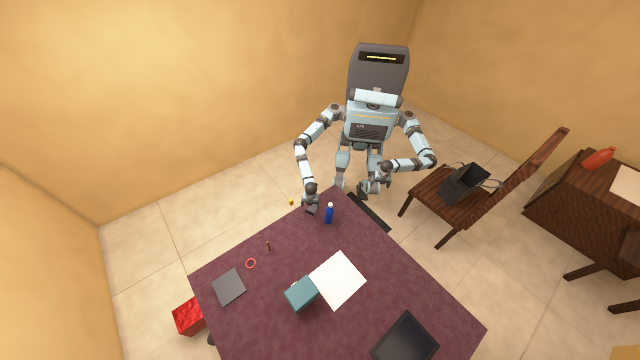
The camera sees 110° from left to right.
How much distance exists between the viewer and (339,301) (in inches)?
51.50

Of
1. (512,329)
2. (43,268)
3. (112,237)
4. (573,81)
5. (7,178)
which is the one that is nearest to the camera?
(43,268)

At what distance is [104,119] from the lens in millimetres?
1785

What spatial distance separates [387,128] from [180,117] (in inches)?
74.90

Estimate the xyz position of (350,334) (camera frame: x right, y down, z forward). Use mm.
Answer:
(164, 832, 1210)

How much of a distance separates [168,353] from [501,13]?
15.453ft

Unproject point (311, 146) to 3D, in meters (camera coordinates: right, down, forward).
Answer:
(-0.122, -0.483, 3.238)

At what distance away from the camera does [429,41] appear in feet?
11.098

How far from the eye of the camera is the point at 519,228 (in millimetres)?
2512

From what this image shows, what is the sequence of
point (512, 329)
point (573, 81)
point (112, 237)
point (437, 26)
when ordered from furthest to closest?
point (437, 26) > point (573, 81) > point (112, 237) > point (512, 329)

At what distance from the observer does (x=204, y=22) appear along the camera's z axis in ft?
5.915

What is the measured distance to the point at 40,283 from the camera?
134.9cm

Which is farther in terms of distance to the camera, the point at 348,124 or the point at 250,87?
the point at 250,87

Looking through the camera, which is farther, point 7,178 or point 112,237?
point 112,237

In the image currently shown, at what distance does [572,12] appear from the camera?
224.1cm

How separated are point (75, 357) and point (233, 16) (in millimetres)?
2575

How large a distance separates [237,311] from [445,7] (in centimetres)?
414.8

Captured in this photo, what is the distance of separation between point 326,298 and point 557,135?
1.893 metres

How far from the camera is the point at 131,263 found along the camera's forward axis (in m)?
2.089

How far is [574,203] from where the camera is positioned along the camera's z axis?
86.86 inches

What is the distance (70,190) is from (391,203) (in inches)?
121.57

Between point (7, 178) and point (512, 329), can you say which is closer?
point (7, 178)

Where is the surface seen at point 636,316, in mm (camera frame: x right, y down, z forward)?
(2798, 1207, 1987)
